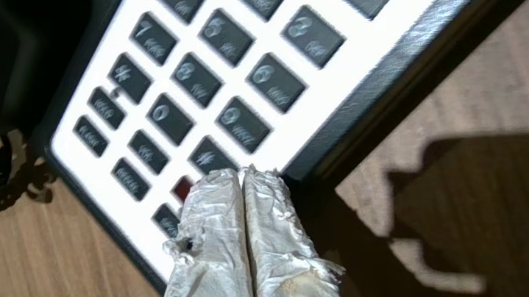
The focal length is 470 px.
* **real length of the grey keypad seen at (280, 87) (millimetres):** 14
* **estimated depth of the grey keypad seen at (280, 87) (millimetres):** 128
